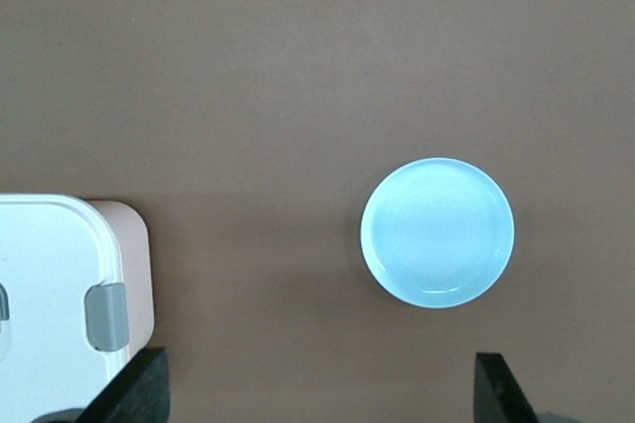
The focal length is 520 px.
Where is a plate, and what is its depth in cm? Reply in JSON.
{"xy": [436, 226], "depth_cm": 64.0}
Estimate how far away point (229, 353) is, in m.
0.669
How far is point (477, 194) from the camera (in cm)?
63.6
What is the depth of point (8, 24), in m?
0.632
